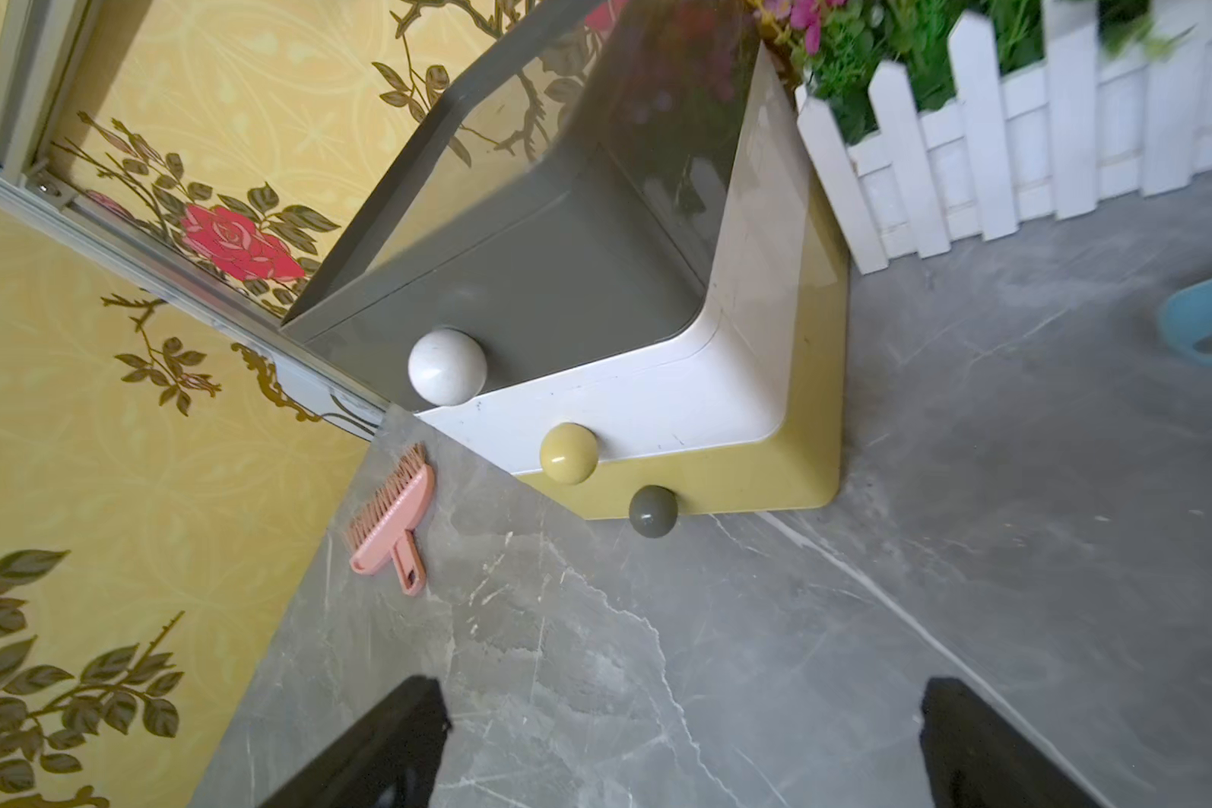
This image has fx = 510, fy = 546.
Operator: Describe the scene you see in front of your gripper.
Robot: A set of stacked drawers in grey, white and yellow, each with a round knob, stands on a grey marble-patterned surface. A small pink brush lies to its left near a yellow floral-patterned wall, and a white picket fence planter with greenery and pink flowers is at the upper right. Part of a light blue object shows at the right edge, and two dark gripper fingers reach in from the bottom.
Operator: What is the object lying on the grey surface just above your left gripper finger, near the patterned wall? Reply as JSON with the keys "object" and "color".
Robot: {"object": "brush", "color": "pink"}
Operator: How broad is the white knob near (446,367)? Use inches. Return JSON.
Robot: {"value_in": 1.2}
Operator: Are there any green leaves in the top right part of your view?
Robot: Yes, there are.
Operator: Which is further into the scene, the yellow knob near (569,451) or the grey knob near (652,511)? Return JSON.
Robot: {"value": "grey knob"}
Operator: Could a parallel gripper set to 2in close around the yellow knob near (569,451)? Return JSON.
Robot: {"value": true}
